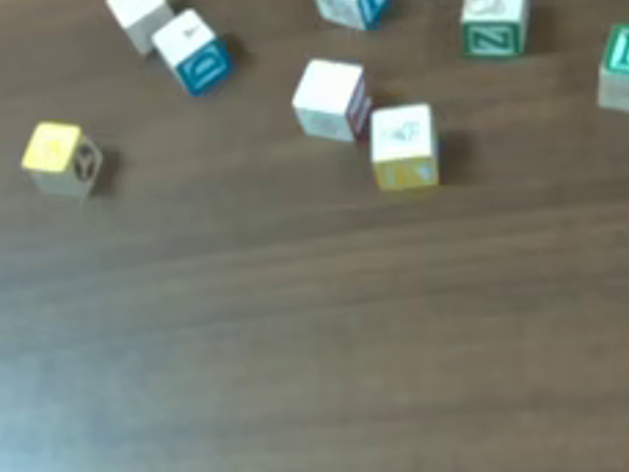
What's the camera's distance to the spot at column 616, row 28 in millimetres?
About 449 mm
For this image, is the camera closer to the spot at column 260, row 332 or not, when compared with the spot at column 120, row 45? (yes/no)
Yes
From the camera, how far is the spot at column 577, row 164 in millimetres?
About 454 mm
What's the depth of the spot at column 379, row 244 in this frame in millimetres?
About 461 mm
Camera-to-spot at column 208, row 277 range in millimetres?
About 478 mm
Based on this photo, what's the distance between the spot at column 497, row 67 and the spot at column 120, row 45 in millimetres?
About 240 mm
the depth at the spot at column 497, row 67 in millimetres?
About 494 mm
